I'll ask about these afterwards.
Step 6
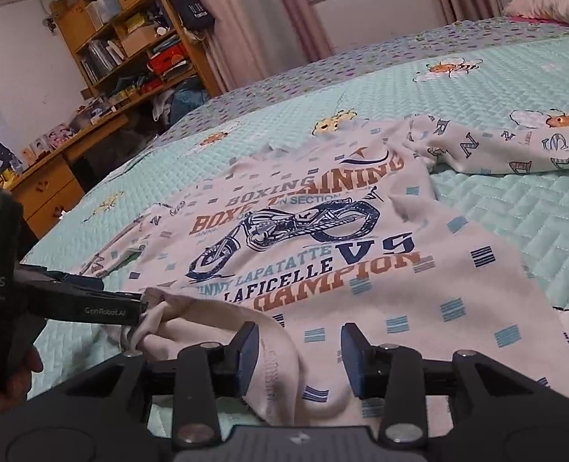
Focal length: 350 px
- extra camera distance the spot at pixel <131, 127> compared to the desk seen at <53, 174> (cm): 78.3
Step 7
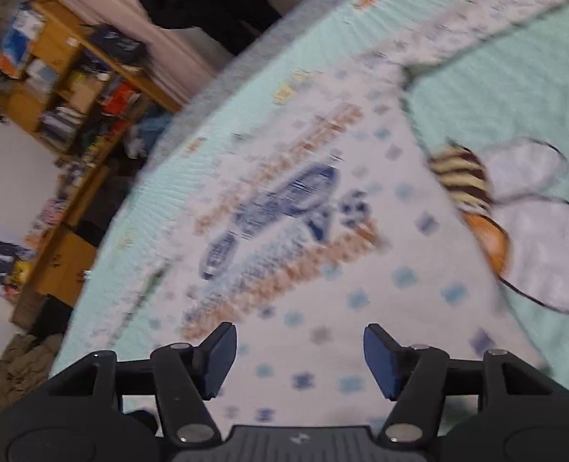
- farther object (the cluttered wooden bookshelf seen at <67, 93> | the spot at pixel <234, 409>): cluttered wooden bookshelf seen at <67, 93>
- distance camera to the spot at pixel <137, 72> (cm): 214.7
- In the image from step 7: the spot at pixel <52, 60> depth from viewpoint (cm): 192.6
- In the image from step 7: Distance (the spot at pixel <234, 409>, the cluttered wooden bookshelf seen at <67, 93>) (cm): 274.6
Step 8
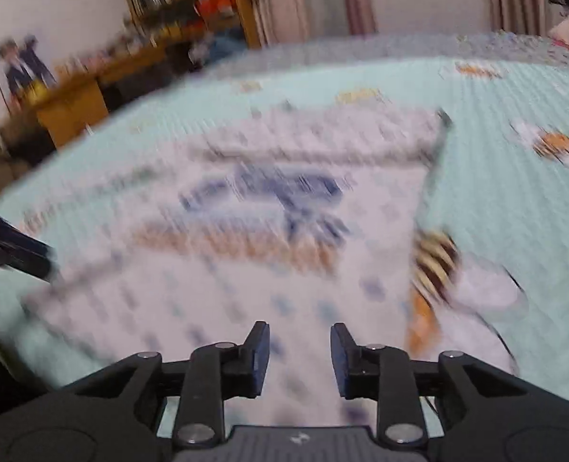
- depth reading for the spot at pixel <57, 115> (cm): 141.2
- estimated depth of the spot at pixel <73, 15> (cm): 181.2
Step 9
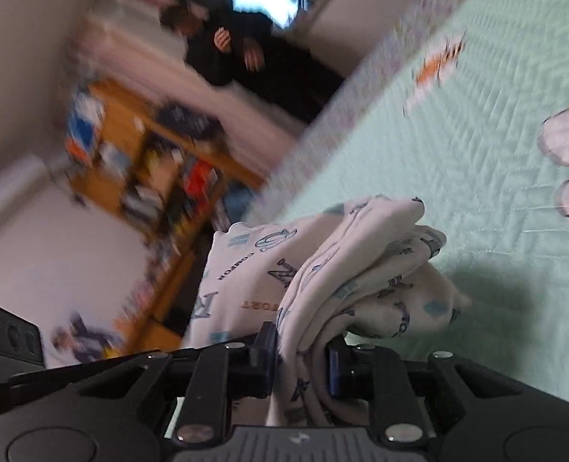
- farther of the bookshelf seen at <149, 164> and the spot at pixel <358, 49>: bookshelf seen at <149, 164>
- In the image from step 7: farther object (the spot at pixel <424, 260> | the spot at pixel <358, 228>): spot at pixel <358, 228>
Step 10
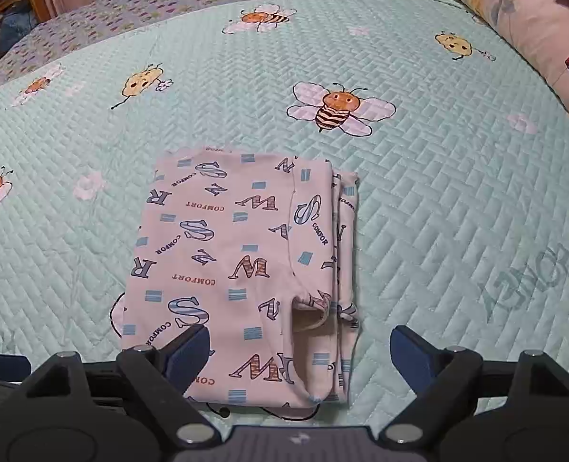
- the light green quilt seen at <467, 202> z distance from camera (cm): 32.5
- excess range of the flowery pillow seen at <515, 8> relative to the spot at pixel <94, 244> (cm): 13.9
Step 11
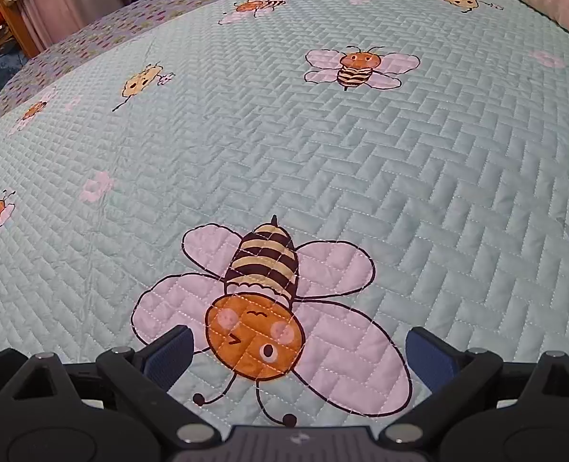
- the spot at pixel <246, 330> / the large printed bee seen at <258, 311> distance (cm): 1.5
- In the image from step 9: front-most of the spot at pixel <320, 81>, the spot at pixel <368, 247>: spot at pixel <368, 247>
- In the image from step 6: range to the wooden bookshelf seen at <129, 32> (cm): 210.6
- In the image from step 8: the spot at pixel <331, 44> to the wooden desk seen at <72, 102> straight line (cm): 128.4
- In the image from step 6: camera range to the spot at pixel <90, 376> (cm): 7.1
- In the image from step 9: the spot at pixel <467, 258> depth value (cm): 20.4
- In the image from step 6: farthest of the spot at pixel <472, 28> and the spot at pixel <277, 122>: spot at pixel <472, 28>
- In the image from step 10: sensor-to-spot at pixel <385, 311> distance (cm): 27.3
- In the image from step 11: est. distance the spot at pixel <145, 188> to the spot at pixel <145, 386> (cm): 29.9
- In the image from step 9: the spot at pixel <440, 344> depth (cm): 18.1
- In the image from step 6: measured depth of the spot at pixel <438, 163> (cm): 31.9
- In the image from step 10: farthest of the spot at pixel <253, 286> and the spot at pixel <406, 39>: spot at pixel <406, 39>
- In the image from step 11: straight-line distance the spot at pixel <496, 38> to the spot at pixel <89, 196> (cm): 56.4
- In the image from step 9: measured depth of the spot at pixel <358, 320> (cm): 11.5
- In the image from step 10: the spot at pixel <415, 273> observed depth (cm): 28.9
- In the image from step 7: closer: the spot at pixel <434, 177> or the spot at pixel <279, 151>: spot at pixel <434, 177>
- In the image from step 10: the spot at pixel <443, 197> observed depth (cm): 33.2
